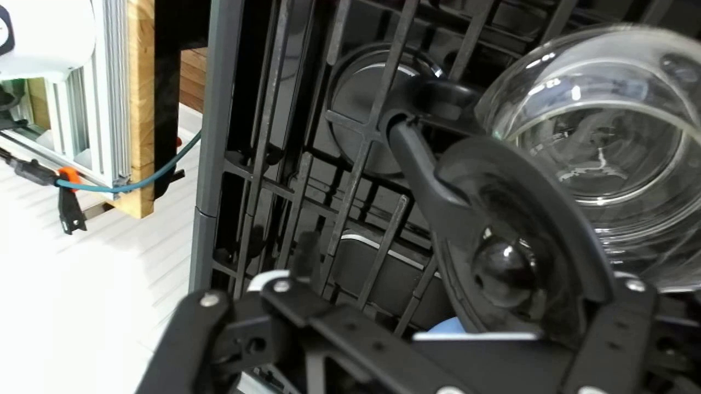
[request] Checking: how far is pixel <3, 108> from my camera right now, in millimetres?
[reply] The camera is 537 mm from pixel <3, 108>.
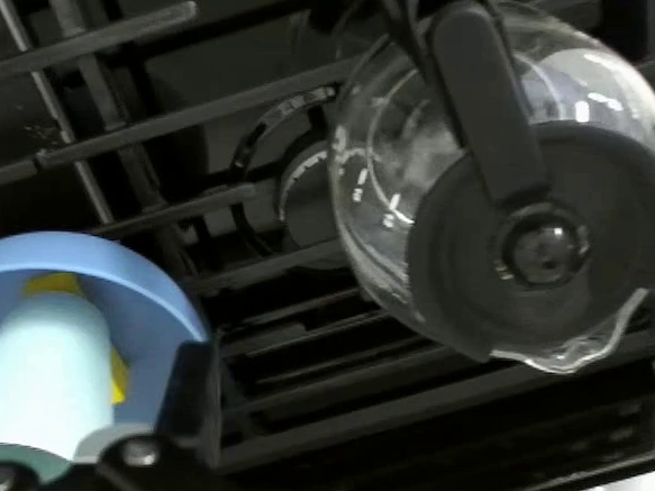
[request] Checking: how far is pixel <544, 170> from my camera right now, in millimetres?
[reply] The camera is 307 mm from pixel <544, 170>.
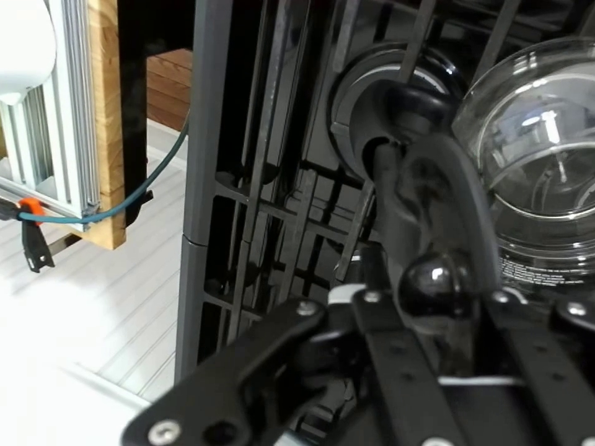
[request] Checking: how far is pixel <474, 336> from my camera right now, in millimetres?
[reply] The camera is 122 mm from pixel <474, 336>.
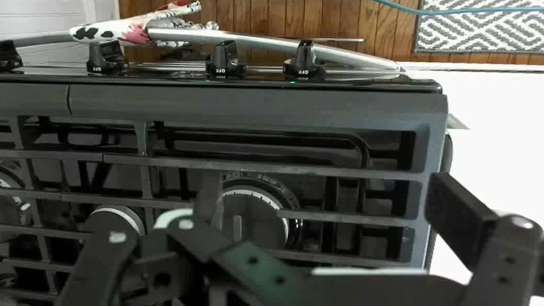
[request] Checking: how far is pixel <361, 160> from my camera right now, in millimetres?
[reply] The camera is 404 mm from pixel <361, 160>.
